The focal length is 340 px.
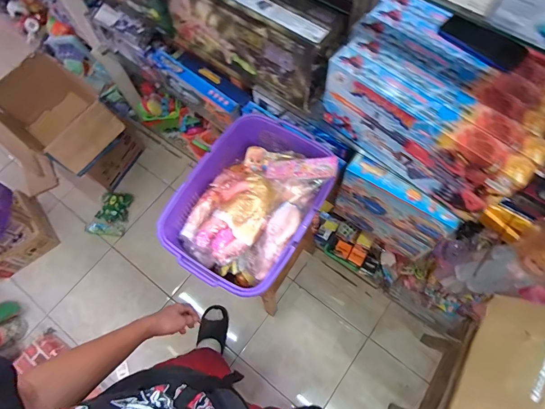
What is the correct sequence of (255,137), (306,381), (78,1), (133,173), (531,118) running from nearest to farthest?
(531,118), (255,137), (78,1), (306,381), (133,173)

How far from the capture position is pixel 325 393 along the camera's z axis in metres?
1.397

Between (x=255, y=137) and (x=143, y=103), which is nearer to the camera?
(x=255, y=137)

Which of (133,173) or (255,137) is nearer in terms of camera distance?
(255,137)

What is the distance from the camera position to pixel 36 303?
1512mm

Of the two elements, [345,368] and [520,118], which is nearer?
[520,118]

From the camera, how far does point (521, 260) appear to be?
0.946 meters

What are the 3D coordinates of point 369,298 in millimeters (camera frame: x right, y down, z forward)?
(416, 406, 1484)

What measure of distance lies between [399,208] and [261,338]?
2.974ft

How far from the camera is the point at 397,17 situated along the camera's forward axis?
0.708m

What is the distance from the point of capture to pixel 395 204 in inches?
32.51

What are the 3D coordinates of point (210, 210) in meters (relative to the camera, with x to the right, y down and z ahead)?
(-0.149, 0.015, 0.827)

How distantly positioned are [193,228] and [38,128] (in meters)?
1.153

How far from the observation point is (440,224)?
77.6 centimetres

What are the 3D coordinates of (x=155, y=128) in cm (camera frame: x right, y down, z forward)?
(-57.1, -37.2, 167.7)

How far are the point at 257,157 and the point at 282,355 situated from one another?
916 mm

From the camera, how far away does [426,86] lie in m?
0.643

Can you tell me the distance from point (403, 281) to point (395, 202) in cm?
72.4

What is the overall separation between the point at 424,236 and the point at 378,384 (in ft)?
2.736

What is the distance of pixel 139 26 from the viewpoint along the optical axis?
1.126 metres

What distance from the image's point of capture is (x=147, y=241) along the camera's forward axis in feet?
5.394

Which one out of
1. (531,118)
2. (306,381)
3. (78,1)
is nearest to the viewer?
(531,118)

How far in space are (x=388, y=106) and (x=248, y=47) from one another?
352 millimetres
